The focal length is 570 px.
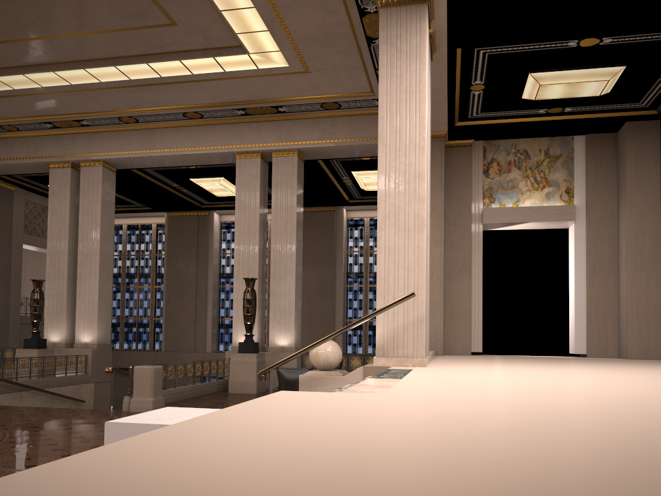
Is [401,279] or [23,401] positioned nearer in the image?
[401,279]

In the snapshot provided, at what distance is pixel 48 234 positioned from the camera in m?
16.9

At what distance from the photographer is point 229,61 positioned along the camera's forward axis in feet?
42.6

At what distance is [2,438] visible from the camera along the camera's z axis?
23.7ft

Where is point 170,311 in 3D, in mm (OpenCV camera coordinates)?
(-6456, 2543, 22992)

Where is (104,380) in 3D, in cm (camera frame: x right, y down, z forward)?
(-653, 382, 1626)

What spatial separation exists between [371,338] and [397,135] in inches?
562

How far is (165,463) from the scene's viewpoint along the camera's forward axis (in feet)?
5.67

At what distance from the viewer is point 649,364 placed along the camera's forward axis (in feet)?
33.4

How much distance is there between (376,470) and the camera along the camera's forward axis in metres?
1.67

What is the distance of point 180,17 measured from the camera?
37.9 feet

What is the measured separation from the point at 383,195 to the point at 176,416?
17.4ft

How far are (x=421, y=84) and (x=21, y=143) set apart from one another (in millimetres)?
13590

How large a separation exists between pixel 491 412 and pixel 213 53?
11.4m

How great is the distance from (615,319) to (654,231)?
2.18 metres

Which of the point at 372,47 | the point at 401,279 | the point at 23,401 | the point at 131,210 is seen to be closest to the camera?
the point at 401,279

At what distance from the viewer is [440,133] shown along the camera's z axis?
14.3 m

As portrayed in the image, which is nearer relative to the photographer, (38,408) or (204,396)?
(38,408)

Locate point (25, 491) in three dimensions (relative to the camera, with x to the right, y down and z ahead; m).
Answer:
(-0.78, 0.61, 1.40)

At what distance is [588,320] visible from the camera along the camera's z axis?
44.5ft

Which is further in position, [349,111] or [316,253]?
[316,253]

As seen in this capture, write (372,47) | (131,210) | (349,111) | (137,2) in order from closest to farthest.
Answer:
(137,2) < (372,47) < (349,111) < (131,210)

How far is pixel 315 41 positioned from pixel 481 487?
11.7m
